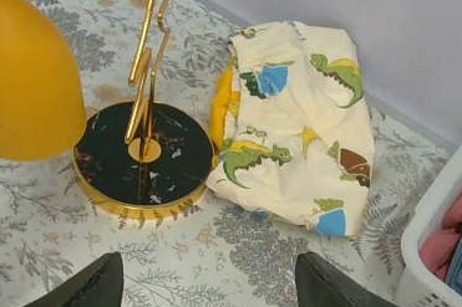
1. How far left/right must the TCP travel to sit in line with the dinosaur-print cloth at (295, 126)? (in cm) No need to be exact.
Roughly 9 cm right for the dinosaur-print cloth at (295, 126).
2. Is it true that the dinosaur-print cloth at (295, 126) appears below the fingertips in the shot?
No.
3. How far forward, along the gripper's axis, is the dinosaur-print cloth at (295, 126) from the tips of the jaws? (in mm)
The dinosaur-print cloth at (295, 126) is 340 mm ahead.
